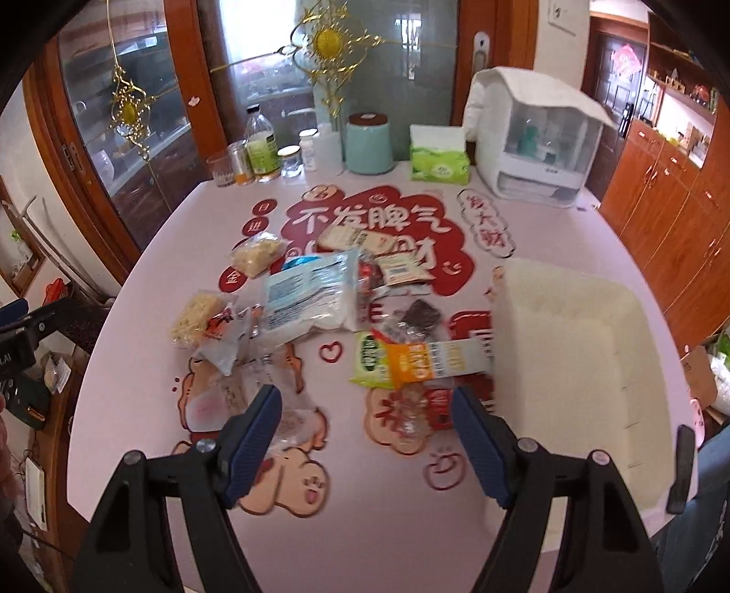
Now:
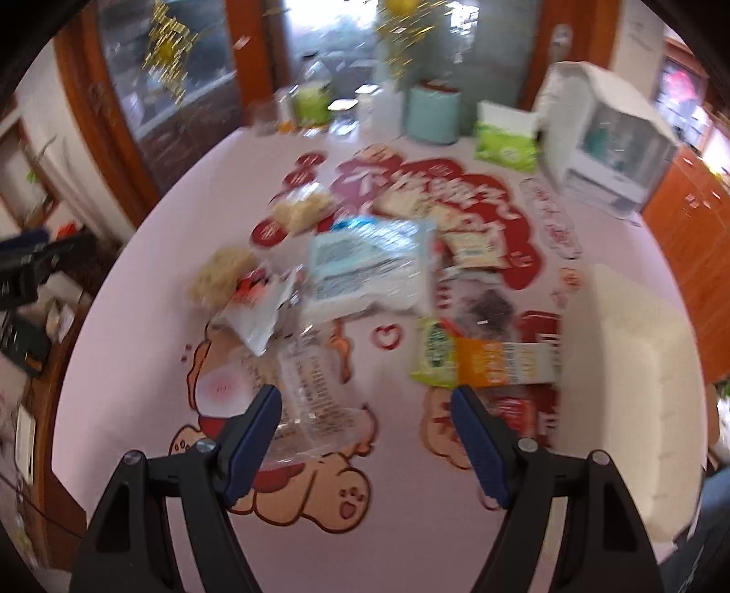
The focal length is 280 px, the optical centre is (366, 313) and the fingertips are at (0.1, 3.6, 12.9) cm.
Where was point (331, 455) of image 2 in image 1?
[292, 450]
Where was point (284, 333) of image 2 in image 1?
[249, 359]
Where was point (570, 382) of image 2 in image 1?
[503, 369]
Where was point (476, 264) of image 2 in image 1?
[402, 280]
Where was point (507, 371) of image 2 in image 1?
[432, 366]
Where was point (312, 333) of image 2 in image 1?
[268, 356]
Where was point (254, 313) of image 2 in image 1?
[221, 345]
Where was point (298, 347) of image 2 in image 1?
[256, 368]
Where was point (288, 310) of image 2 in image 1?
[249, 341]
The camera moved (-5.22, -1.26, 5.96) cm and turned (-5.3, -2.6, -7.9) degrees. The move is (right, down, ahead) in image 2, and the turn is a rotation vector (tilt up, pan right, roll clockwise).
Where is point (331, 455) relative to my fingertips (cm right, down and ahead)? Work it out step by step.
Same point in image 1: (292, 450)
Lens distortion: too large to triangulate
Depth by eye ≈ 22.1 cm
Right of the camera ≈ -3.0 cm
Down from the camera ≈ 12.4 cm
Offset = (right, down, depth) - fingertips = (-3.0, 12.4, 22.1) - (0.1, 3.6, 12.9) = (-3.1, 8.8, 9.2) cm
Between the fingers? no
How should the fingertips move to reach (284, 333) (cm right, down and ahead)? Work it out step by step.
Same point in image 1: (249, 359)
Lens distortion: too large to triangulate
Depth by eye ≈ 23.9 cm
Right of the camera = (x - centre x) * depth / focal length = (284 - 366) * 23.9 / 280 = -7.0 cm
Down from the camera = (y - centre y) * depth / focal length = (333 - 313) * 23.9 / 280 = 1.7 cm
Offset = (right, down, depth) - fingertips = (-7.0, 1.7, 23.9) - (0.1, 3.6, 12.9) = (-7.1, -1.9, 11.0) cm
Between the fingers? no
